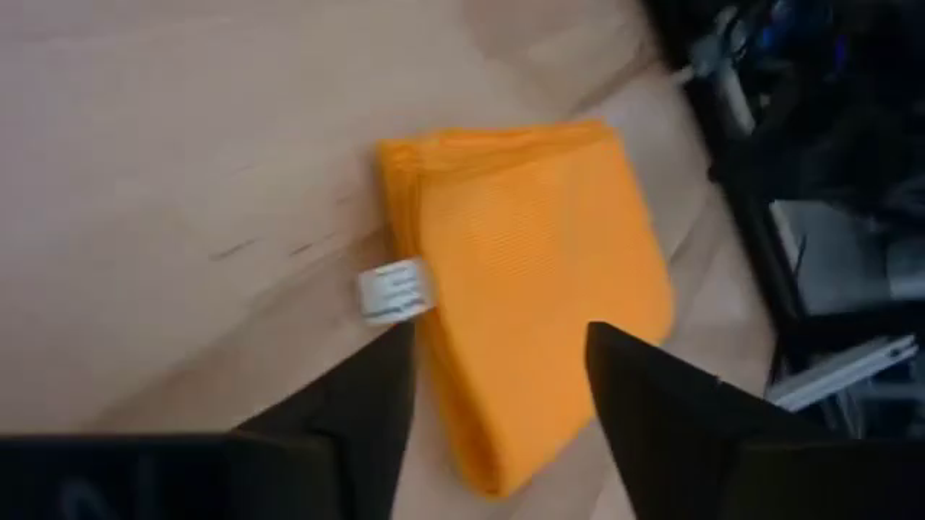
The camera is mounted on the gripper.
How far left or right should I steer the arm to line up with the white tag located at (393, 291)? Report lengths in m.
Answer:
0.037 meters left
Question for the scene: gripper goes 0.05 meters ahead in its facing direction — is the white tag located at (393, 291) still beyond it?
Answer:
Yes
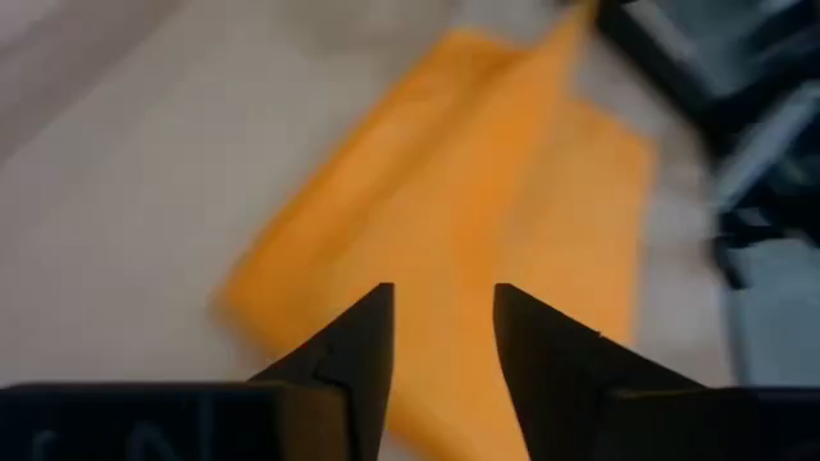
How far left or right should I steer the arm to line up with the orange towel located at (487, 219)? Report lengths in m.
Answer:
0.031 meters right
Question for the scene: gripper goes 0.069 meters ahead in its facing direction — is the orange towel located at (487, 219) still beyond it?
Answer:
Yes
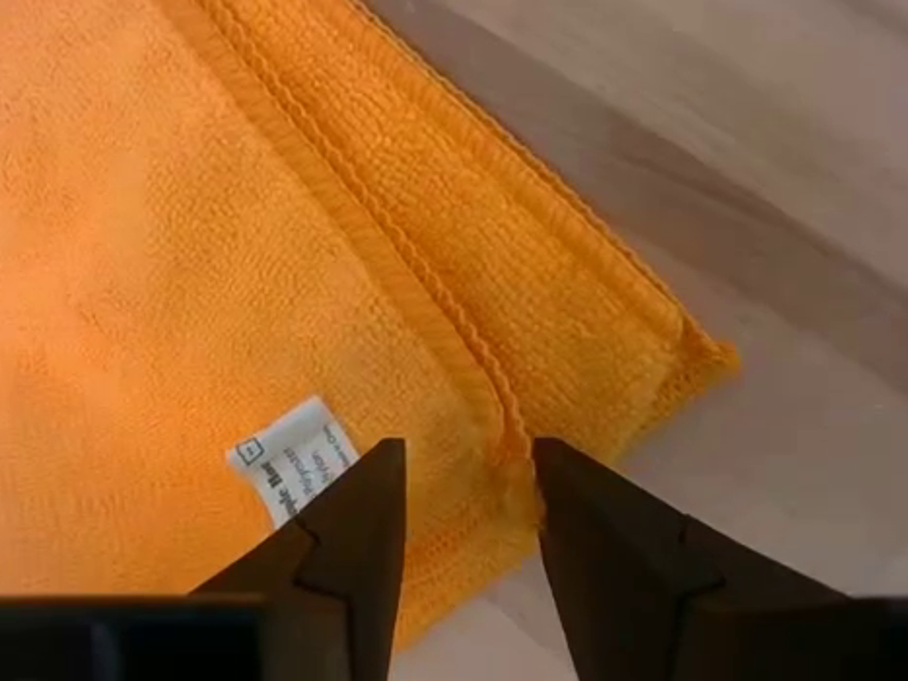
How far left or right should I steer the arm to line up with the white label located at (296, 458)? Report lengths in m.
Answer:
0.037 meters left
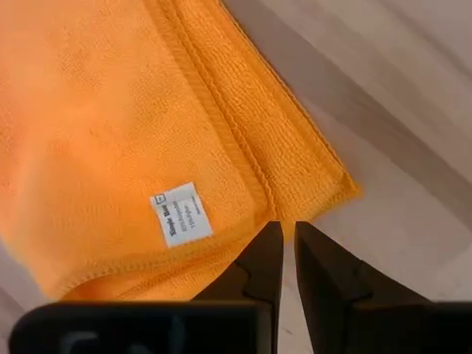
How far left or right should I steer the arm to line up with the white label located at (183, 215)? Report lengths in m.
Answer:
0.046 meters left
